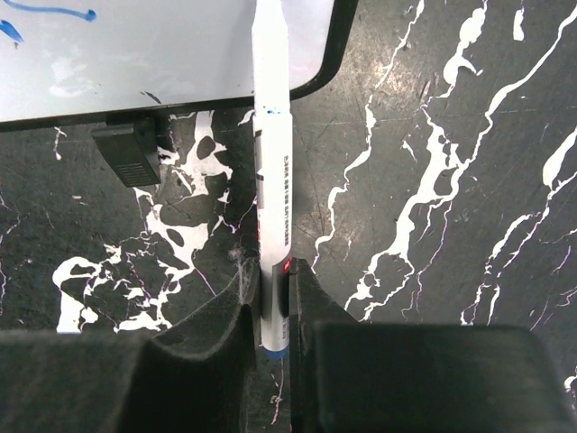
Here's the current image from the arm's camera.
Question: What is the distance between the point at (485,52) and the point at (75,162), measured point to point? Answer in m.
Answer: 0.171 m

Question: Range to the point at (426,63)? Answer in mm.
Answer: 155 mm

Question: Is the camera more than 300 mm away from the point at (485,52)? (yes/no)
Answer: No

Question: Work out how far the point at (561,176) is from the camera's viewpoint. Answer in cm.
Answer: 18.0 cm

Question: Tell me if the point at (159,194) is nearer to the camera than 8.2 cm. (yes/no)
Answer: No

